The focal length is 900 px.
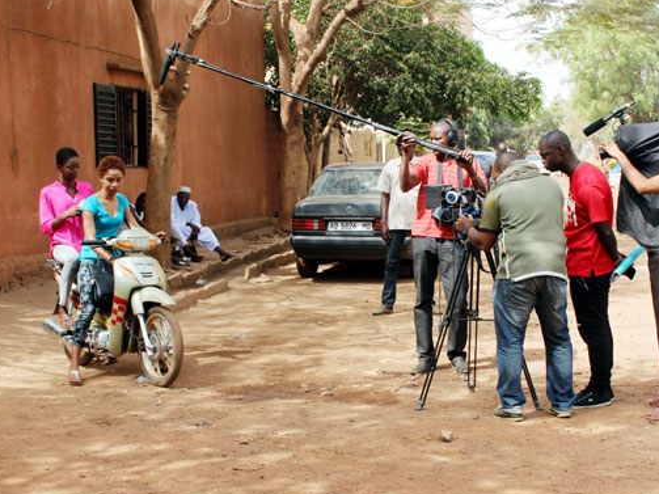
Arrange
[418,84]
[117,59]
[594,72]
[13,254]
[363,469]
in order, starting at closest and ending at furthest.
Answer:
1. [363,469]
2. [13,254]
3. [117,59]
4. [418,84]
5. [594,72]

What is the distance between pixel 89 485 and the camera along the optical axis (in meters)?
4.27

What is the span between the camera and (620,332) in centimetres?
810

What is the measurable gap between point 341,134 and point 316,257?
11812mm

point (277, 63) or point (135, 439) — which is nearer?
point (135, 439)

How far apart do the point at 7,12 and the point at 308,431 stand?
23.8 feet

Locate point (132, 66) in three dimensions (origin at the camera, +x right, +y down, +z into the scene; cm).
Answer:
(-291, -268, 1334)

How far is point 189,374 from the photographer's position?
22.5 ft

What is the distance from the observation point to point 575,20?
13.3 meters

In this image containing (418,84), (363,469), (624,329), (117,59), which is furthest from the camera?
(418,84)

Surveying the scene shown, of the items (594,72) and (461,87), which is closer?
(461,87)

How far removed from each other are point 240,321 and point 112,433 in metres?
4.12

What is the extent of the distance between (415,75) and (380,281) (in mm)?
9341

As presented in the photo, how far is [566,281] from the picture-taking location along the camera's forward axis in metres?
5.26

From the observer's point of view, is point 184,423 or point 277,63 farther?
point 277,63

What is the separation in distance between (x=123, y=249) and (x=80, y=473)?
7.59 feet

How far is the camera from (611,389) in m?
5.70

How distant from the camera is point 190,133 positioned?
15.8 meters

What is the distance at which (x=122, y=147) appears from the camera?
13.4 m

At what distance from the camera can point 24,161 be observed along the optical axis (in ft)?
34.8

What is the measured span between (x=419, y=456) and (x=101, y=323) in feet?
10.2

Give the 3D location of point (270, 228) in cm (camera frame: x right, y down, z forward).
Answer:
(-126, -40, 1929)

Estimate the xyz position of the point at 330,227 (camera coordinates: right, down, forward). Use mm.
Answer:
(19, -264, 12004)
